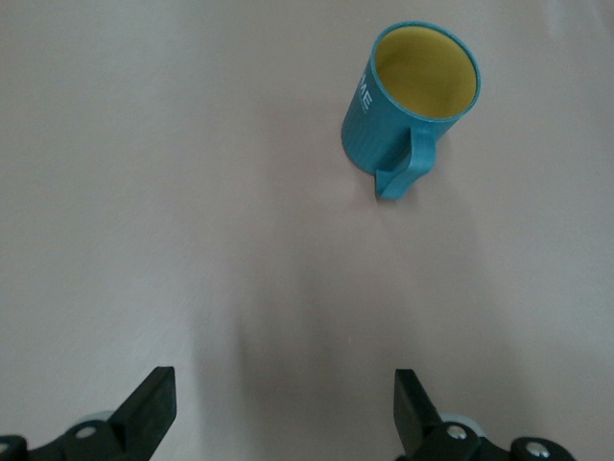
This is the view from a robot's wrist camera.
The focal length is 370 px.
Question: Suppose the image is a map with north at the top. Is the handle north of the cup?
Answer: no

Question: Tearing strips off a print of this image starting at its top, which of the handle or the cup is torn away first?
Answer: the cup

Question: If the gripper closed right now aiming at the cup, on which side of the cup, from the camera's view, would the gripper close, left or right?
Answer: left

